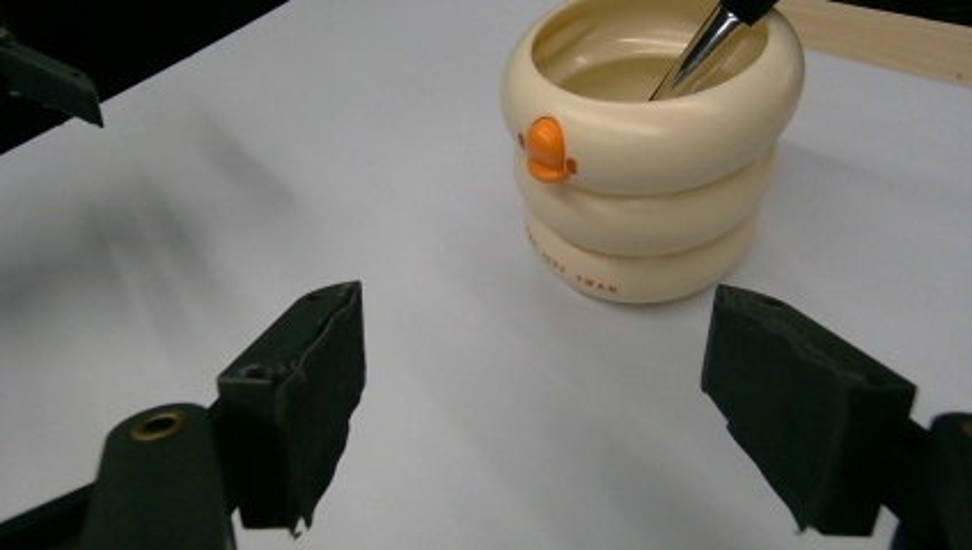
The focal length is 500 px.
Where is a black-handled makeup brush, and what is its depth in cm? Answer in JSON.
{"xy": [723, 28], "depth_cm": 16.5}
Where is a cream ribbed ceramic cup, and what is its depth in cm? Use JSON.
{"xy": [643, 173], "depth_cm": 15.5}
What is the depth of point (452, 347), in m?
0.228
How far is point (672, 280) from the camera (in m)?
0.199
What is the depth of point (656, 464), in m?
0.180
